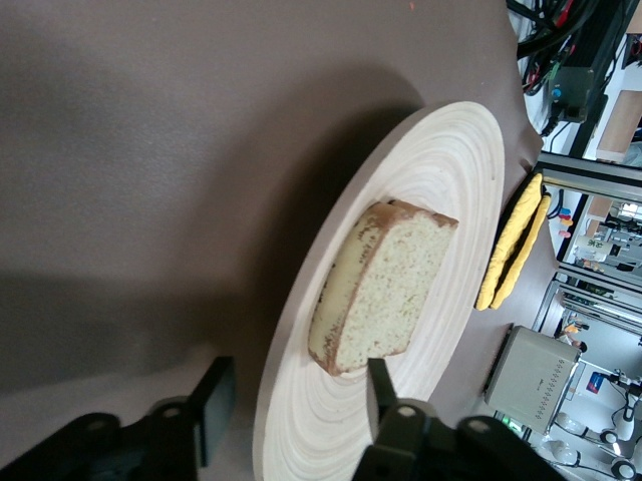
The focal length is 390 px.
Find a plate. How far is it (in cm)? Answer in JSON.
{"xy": [439, 162], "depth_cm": 26.5}
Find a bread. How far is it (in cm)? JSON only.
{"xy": [388, 260], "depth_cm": 22.3}
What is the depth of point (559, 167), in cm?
60.6
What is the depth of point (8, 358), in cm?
12.1
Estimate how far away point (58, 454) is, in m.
0.09
